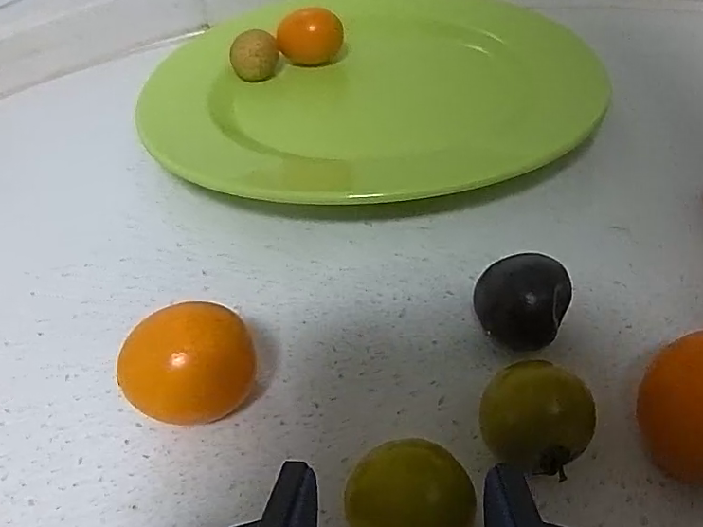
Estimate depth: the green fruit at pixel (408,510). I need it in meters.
Approximately 0.116 meters.
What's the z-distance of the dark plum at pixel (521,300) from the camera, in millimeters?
Approximately 152 millimeters.
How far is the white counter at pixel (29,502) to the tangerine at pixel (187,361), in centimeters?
Approximately 6.7 centimeters.
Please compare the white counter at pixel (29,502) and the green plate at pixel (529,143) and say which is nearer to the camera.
The white counter.
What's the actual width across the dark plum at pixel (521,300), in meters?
Approximately 0.026 meters.
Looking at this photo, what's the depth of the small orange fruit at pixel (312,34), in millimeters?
Approximately 262 millimeters.
